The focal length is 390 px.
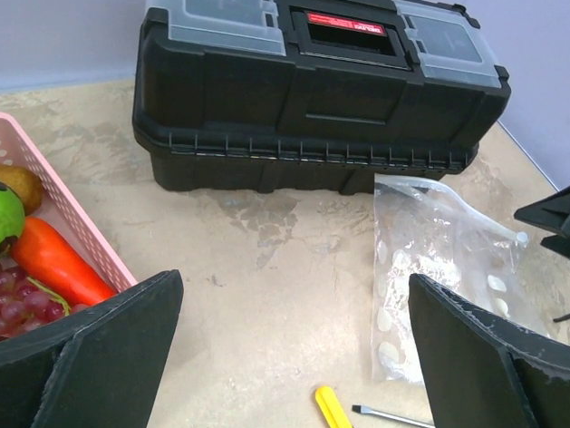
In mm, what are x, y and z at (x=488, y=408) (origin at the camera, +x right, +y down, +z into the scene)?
(43, 41, 79)

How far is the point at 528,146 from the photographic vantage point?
770 millimetres

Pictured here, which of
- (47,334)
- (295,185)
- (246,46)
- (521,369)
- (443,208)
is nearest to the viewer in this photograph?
(521,369)

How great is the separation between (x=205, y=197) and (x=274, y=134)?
14.1 centimetres

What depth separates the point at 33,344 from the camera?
8.3 cm

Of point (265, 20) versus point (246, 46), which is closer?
point (246, 46)

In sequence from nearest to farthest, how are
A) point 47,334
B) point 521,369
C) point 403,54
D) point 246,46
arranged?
point 521,369, point 47,334, point 246,46, point 403,54

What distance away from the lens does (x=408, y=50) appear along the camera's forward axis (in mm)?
419

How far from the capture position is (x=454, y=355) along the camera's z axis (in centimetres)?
9.8

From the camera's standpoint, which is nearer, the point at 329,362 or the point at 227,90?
the point at 227,90

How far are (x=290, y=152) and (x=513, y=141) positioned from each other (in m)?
0.53

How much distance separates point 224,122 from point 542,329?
1.658ft

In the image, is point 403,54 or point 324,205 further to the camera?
point 324,205

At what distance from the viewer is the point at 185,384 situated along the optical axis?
0.39 metres

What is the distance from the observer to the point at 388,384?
17.09 inches

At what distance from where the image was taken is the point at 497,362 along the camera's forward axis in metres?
0.07

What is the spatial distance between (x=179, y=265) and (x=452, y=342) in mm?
390

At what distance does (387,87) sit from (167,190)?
11.40 inches

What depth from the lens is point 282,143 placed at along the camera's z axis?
1.389ft

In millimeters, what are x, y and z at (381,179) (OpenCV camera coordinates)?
(125, -44, 501)

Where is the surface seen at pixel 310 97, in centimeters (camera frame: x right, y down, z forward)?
(2.6, -11.6, 38.8)

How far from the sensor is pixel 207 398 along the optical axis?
0.39 metres

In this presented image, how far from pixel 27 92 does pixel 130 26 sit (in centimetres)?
15.7
